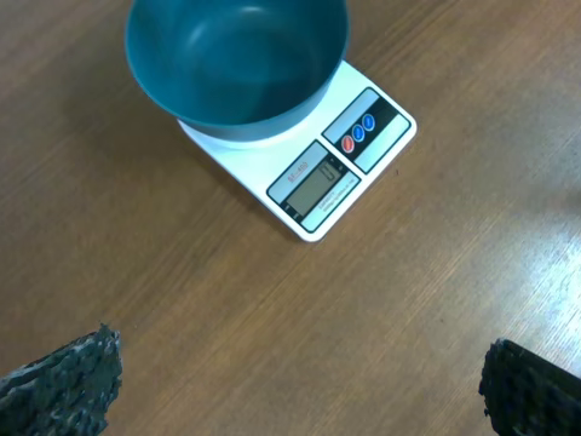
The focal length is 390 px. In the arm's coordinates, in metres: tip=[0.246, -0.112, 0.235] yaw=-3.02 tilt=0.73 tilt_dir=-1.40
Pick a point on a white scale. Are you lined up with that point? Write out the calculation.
White scale: at (309, 168)
Spot straight below the gripper: (318, 338)
Error right in the picture: about -0.010 m
Error up in the picture: about 0.144 m
Picture right, in the arm's axes = (cos(yaw), sin(yaw)) = (cos(-3.02), sin(-3.02)) = (-0.993, -0.121)
Picture up, in the arm's axes = (-sin(yaw), cos(yaw)) = (0.121, -0.993)
Move = error right * picture right + error up * picture up = -0.010 * (-0.993, -0.121) + 0.144 * (0.121, -0.993) = (0.027, -0.142) m
Target = tip + move = (0.246, -0.112) + (0.027, -0.142) = (0.273, -0.254) m
Length of the move = sqrt(0.027^2 + (-0.142)^2) = 0.145 m
Lined up (within 0.02 m)? 0.145 >= 0.02, so no
